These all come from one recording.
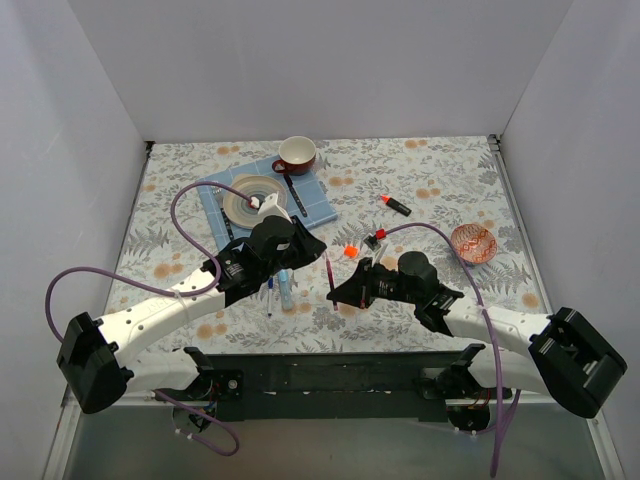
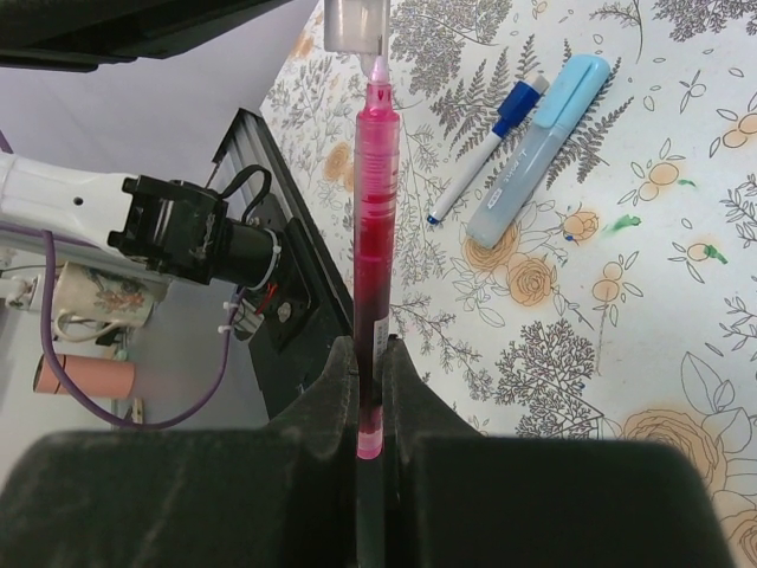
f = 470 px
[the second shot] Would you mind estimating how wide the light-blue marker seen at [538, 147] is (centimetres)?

About 2.0 centimeters.

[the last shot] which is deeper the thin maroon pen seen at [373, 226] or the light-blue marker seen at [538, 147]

The light-blue marker.

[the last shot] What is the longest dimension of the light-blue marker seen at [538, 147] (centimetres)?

About 11.6 centimeters.

